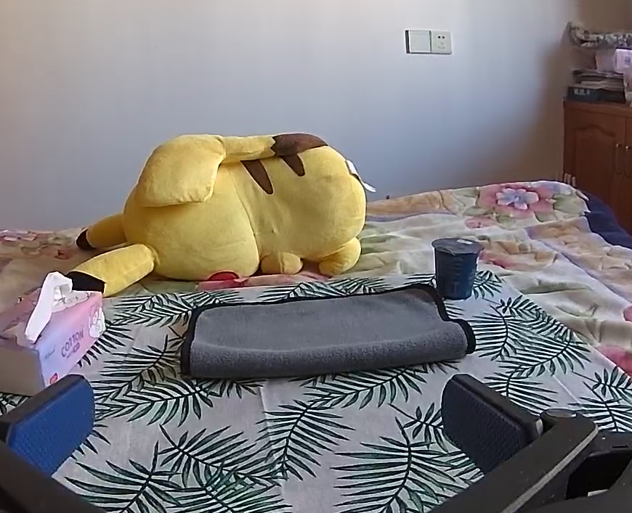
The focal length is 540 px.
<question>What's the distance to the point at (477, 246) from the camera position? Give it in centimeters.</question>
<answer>67.1 cm</answer>
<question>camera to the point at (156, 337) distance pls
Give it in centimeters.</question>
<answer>57.2 cm</answer>
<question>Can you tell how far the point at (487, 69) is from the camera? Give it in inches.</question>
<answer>70.9 in</answer>
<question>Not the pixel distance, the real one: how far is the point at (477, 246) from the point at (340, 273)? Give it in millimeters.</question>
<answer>245 mm</answer>
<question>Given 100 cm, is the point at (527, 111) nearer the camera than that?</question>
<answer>nope</answer>
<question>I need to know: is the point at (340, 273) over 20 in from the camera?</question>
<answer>yep</answer>
